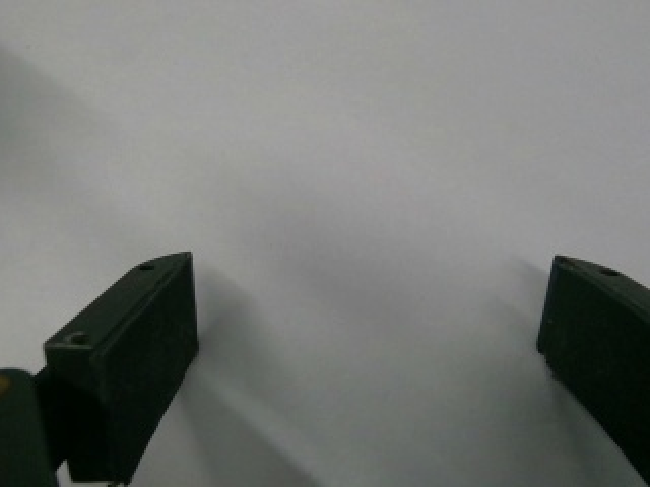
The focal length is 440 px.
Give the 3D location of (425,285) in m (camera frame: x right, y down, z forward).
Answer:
(0.025, 0.010, 0.108)

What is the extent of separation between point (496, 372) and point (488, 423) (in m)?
0.011

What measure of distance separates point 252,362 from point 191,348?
0.046 ft

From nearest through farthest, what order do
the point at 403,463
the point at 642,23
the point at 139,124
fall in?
the point at 403,463
the point at 139,124
the point at 642,23

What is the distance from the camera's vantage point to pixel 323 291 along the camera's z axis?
0.351 feet

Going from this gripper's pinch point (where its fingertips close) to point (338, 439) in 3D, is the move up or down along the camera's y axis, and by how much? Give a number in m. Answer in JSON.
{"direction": "down", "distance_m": 0.034}

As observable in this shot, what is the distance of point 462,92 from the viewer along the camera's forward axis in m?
0.139

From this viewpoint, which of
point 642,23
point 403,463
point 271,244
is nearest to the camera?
point 403,463

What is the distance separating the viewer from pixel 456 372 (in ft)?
0.320

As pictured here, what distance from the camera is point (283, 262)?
0.364 ft

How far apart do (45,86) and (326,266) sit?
0.369ft

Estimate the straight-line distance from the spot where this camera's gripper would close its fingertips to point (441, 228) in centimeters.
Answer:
2.4

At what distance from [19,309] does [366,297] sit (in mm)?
84

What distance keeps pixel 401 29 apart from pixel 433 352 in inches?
4.48

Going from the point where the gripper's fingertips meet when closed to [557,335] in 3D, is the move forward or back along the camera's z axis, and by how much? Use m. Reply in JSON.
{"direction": "back", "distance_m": 0.030}

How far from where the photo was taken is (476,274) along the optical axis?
0.109 meters

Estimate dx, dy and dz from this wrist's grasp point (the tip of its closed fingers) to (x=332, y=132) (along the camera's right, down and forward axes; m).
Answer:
(-0.007, -0.039, 0.019)

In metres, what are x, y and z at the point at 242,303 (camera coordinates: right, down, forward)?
(-0.020, 0.014, 0.106)

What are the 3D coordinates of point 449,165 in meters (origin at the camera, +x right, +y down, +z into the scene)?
(0.036, -0.022, 0.125)

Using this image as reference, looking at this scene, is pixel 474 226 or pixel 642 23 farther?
pixel 642 23

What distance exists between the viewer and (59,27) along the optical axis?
0.157m

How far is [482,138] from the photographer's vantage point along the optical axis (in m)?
0.130

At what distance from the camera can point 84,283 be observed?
108 mm

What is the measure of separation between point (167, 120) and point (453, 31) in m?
0.102

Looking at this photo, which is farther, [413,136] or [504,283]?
[413,136]

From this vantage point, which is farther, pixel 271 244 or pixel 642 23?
pixel 642 23

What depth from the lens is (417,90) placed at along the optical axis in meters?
0.140
